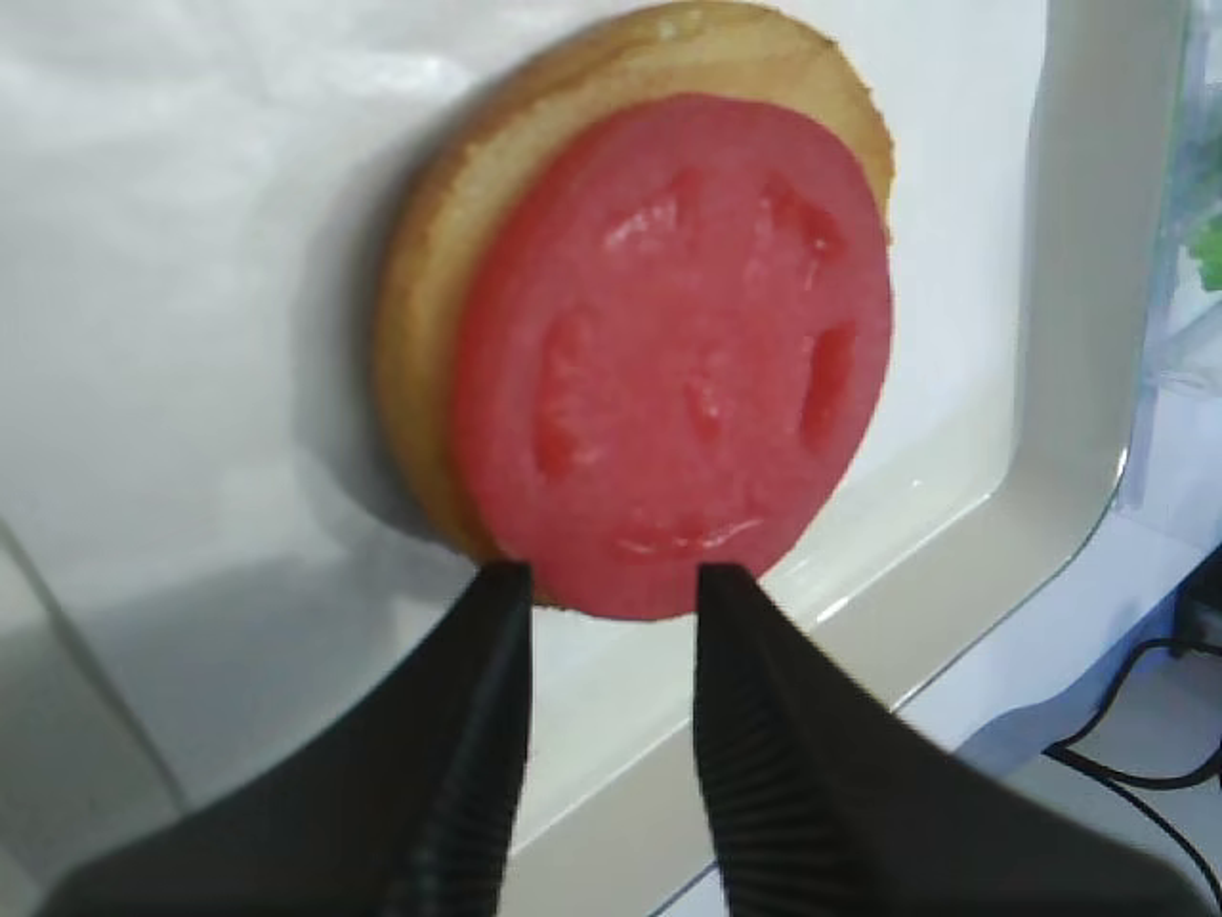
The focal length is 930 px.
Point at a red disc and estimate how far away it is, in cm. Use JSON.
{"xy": [676, 333], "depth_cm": 13.5}
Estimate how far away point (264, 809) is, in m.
0.065
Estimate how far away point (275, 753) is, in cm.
15.0
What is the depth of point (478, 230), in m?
0.117
